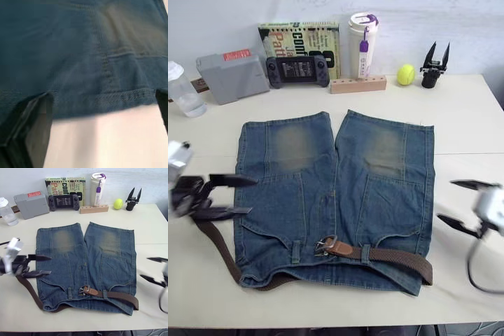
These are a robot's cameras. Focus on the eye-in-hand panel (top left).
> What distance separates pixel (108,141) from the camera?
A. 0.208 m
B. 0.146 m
B. 0.146 m
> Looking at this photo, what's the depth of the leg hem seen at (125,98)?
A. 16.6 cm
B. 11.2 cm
A. 16.6 cm
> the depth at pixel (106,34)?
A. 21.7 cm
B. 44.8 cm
A. 21.7 cm
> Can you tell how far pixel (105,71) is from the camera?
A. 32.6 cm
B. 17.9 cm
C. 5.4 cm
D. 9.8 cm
B. 17.9 cm
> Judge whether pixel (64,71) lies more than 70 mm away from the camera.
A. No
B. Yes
B. Yes
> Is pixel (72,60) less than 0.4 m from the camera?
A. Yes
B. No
A. Yes
